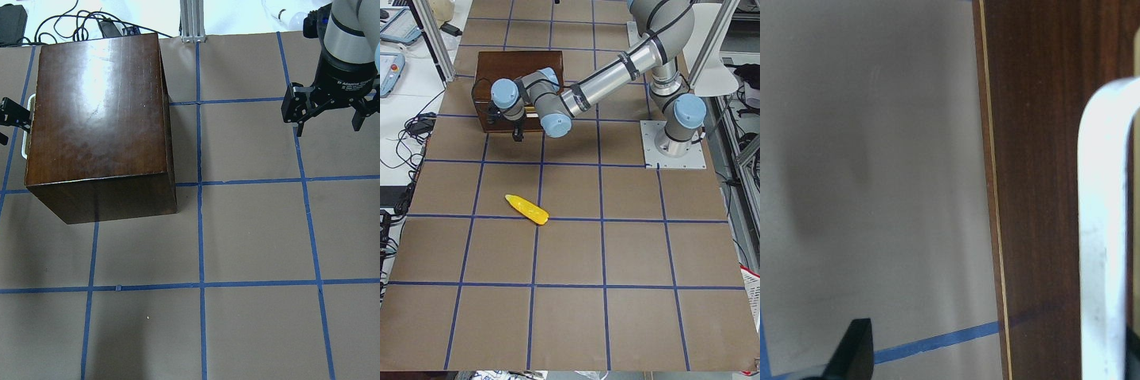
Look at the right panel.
Q1. Which way should you move, and how far in each direction, so you point directly at the handle at 1103,240?
A1. right: 3.8 cm, up: 4.6 cm

